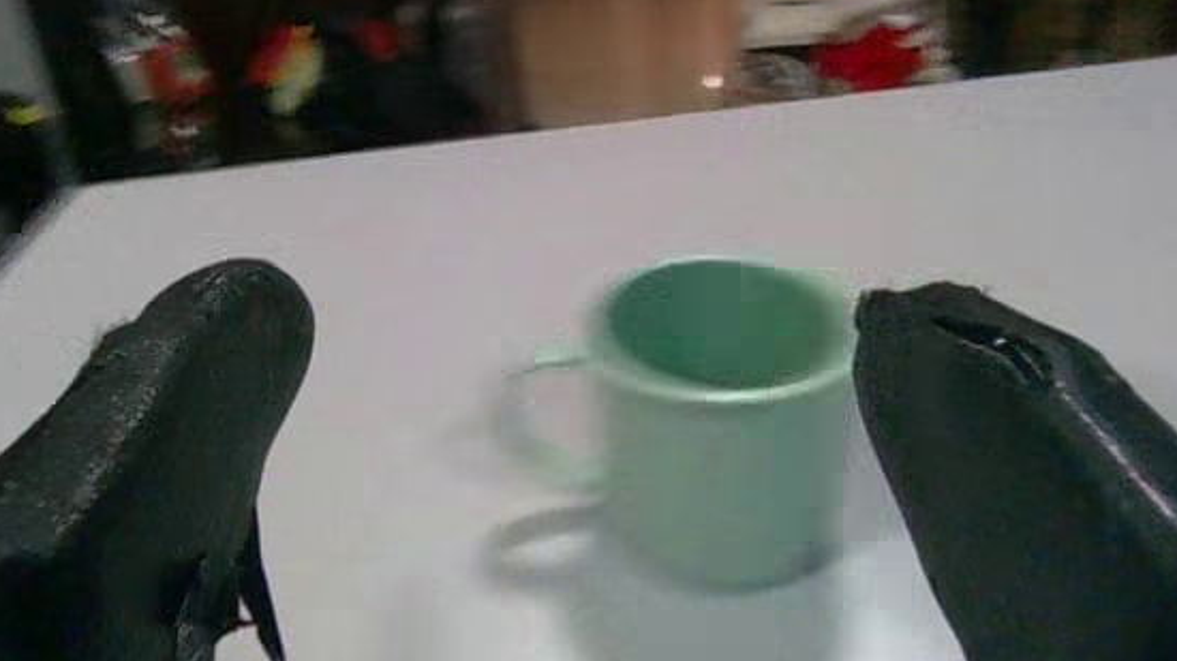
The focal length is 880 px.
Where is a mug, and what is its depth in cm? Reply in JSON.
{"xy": [715, 413], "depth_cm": 26.7}
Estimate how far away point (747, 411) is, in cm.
26.3
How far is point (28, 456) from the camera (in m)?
0.06
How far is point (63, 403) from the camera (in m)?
0.07
